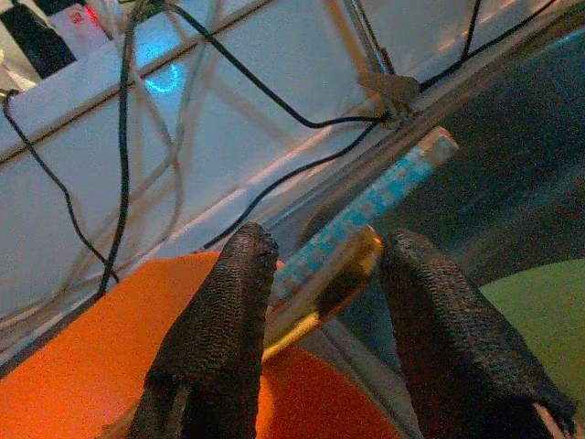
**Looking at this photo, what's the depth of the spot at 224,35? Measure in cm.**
39.8

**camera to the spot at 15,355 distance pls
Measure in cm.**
39.3

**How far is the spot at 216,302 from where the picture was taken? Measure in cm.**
6.9

